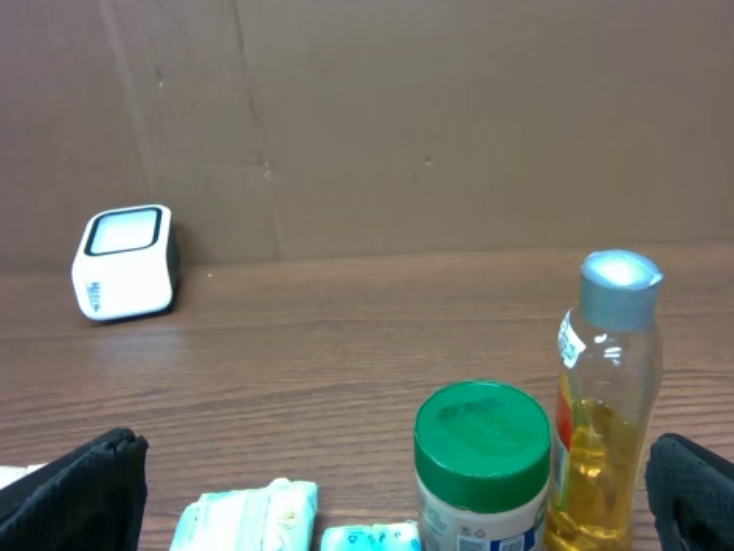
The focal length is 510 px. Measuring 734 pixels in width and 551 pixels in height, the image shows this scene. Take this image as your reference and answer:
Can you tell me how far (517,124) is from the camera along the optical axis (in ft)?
1.821

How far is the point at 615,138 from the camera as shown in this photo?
551 mm

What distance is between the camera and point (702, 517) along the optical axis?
77 millimetres

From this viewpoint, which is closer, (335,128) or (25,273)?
(335,128)

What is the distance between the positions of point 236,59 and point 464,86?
0.818ft

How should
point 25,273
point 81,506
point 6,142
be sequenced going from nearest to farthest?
1. point 81,506
2. point 6,142
3. point 25,273

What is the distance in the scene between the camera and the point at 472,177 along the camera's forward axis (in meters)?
0.586

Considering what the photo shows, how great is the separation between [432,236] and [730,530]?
22.03 inches

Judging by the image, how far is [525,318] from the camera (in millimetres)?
473

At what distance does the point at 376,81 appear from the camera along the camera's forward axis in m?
0.549

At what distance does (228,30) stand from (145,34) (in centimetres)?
9.1

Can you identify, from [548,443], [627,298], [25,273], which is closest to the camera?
[627,298]

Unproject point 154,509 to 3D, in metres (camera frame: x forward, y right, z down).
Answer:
(0.319, -0.130, 0.144)

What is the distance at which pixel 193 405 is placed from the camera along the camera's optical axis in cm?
40.8

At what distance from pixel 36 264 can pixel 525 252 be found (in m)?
0.638

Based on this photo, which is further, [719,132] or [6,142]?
[6,142]

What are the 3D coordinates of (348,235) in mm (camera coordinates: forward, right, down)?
(632, -22, -50)

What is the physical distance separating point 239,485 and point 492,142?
435 mm

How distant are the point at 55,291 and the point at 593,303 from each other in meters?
0.635

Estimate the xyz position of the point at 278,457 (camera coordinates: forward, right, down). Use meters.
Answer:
(0.348, -0.059, 0.124)

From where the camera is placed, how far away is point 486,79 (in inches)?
21.15

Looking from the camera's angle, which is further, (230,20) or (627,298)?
(230,20)

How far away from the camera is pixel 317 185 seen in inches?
23.93
